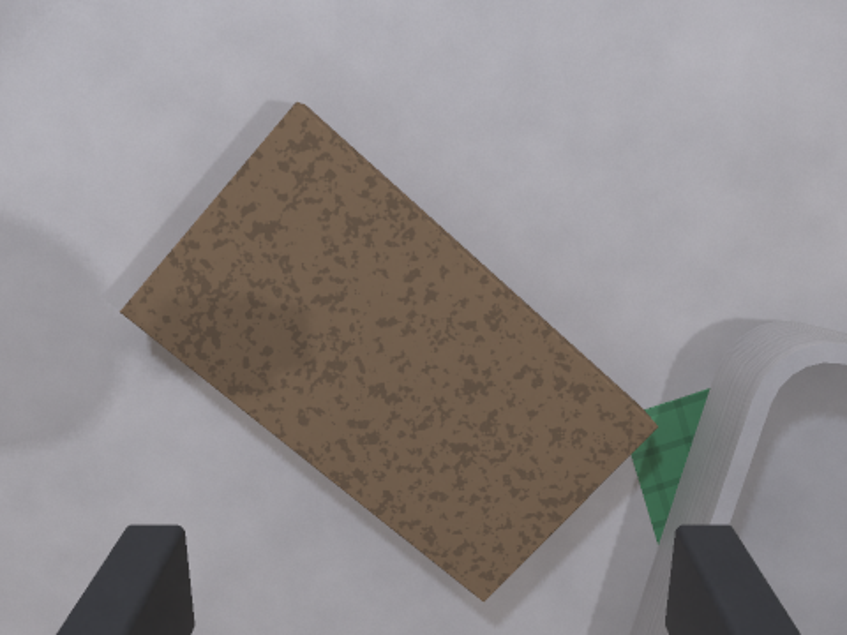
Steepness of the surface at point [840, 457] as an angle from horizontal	0°
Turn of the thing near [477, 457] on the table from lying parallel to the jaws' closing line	42°
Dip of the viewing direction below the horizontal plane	77°
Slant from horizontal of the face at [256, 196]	0°
